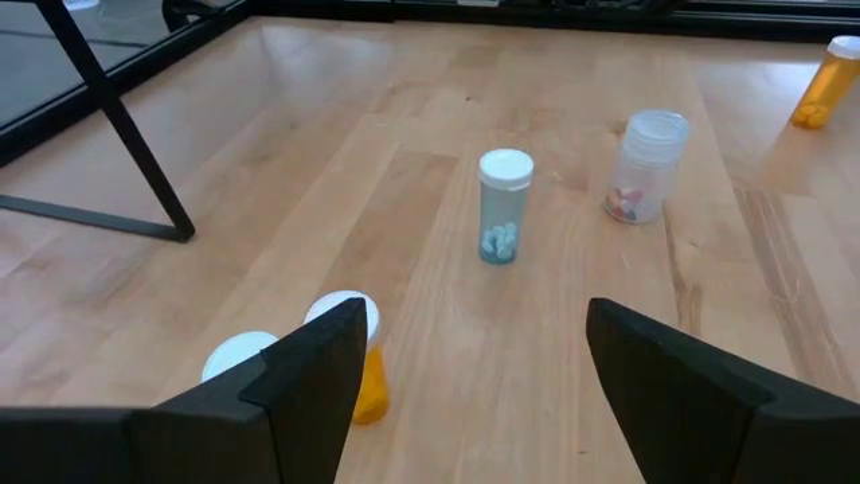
Q1. How far should the fingers shift up or down, in the wrist frame, to be in line with the orange bottle at <821, 81>?
A1. Target offset 6.1 cm up.

Q2. How close are the fingertips to the pale blue bottle at <504, 203>, distance-wise?
A2. Distance is 11.6 cm.

Q3. What is the lateral distance, with direction, from the gripper tips to the orange bottle at <821, 81>?
A3. Roughly 27.2 cm to the right.

Q4. Along the direction of approach, how far does the orange bottle at <821, 81> lie ahead of the tips?
A4. About 24.1 cm, forward only.

